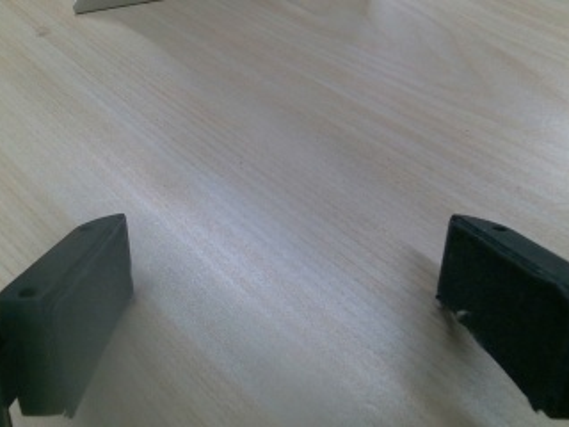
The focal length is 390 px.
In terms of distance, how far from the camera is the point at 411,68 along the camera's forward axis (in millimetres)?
149

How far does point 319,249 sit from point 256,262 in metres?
0.02

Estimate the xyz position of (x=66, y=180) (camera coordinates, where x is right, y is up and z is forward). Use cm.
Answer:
(-6.9, 1.0, 11.6)

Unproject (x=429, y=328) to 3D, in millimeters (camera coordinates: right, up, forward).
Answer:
(37, -30, 103)

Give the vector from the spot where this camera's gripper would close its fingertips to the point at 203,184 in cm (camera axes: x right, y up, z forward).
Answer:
(-2.4, 1.6, 0.6)

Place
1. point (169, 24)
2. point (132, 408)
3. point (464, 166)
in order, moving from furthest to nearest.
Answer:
point (169, 24) > point (464, 166) > point (132, 408)

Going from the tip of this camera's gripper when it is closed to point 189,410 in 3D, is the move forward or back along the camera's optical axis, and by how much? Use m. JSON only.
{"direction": "back", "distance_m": 0.024}

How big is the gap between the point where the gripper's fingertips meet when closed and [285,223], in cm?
0.4

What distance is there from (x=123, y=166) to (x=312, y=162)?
60mm

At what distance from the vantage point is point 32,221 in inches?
4.25

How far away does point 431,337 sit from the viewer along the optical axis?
102 millimetres

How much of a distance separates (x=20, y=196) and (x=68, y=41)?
0.236 ft

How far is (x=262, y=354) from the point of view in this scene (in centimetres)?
9.6

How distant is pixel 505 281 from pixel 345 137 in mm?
71

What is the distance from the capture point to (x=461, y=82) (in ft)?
0.48

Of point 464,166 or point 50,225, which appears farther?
point 464,166

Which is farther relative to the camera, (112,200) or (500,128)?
(500,128)

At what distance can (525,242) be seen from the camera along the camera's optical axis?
7.8 centimetres

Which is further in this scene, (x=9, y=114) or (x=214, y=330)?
(x=9, y=114)

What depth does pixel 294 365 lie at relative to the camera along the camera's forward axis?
96 millimetres

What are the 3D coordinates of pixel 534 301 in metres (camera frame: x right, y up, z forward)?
(0.042, -0.015, 0.069)

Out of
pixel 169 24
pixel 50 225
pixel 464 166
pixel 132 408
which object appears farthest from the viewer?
pixel 169 24

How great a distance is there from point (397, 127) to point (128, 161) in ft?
0.30

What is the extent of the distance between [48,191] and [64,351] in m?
0.07

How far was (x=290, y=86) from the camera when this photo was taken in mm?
141

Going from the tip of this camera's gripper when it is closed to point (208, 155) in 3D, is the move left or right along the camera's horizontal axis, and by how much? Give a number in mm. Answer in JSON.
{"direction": "left", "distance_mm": 23}

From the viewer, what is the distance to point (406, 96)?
0.466 ft
